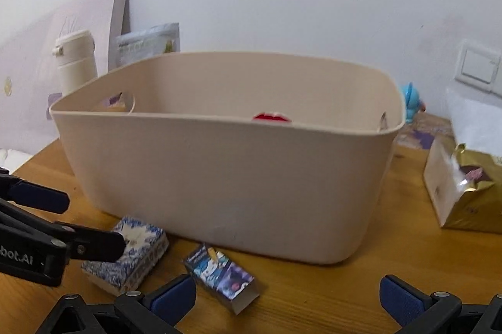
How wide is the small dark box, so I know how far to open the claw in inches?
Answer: 0.9in
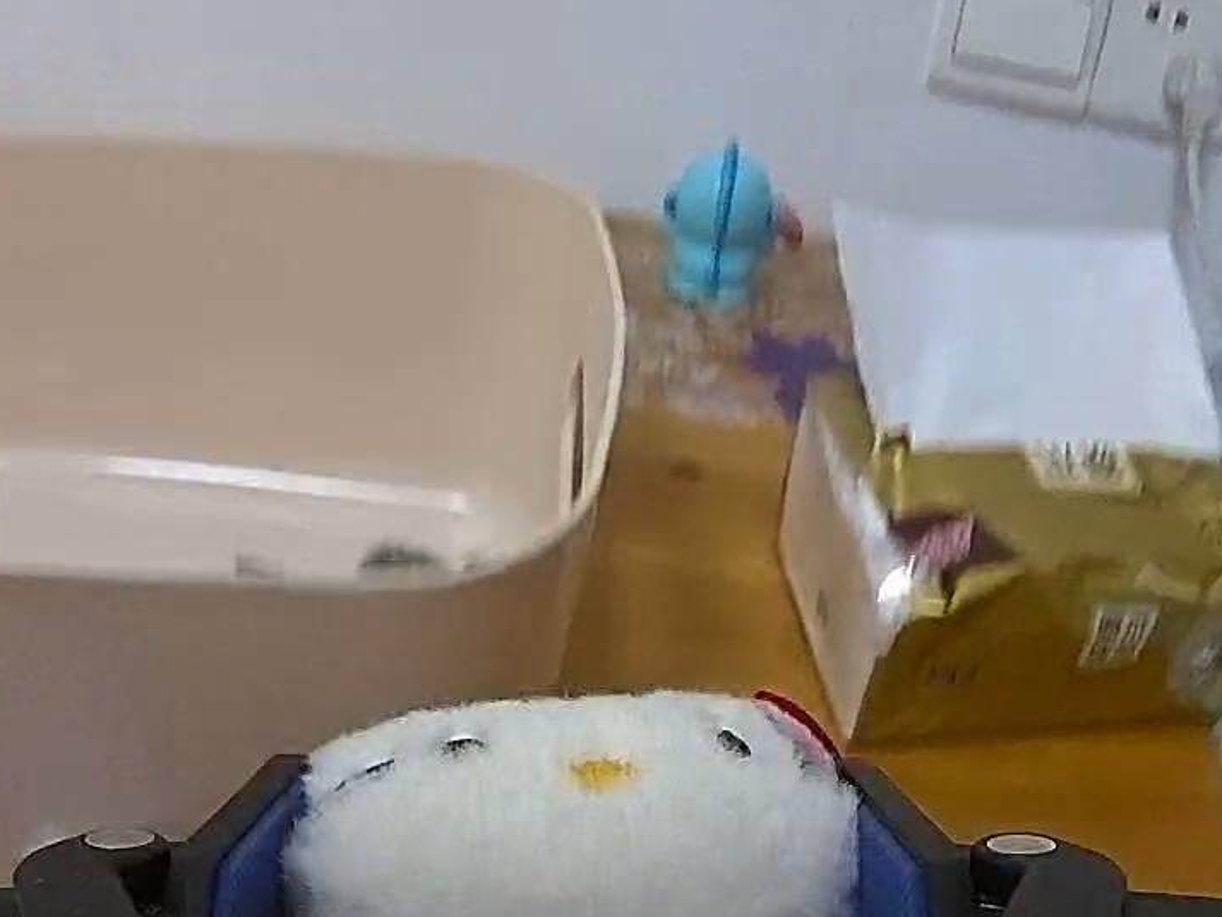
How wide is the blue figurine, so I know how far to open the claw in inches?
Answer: 2.0in
